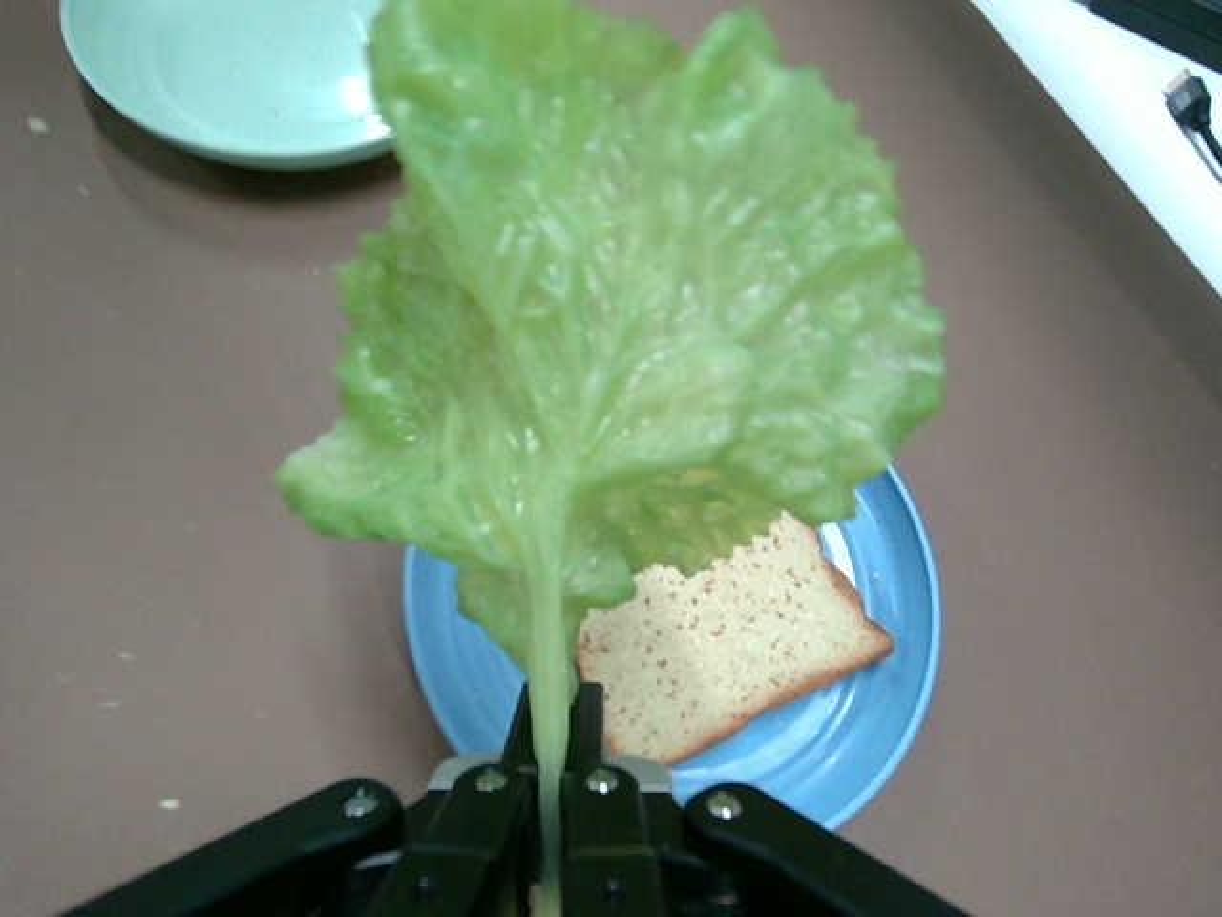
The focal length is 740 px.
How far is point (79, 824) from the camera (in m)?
0.241
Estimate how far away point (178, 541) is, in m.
0.281
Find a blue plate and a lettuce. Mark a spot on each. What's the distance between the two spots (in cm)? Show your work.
Blue plate: at (821, 753), depth ≈ 26.7 cm
Lettuce: at (646, 329), depth ≈ 11.3 cm
Difference across the image ≈ 14.5 cm
Depth difference = 26.7 − 11.3 = 15.4 cm
Distance = √(difference across the image² + depth difference²) = √(14.5² + 15.4²) = 21.2 cm
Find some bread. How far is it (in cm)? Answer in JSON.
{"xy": [722, 644], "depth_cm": 26.4}
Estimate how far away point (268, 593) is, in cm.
27.8
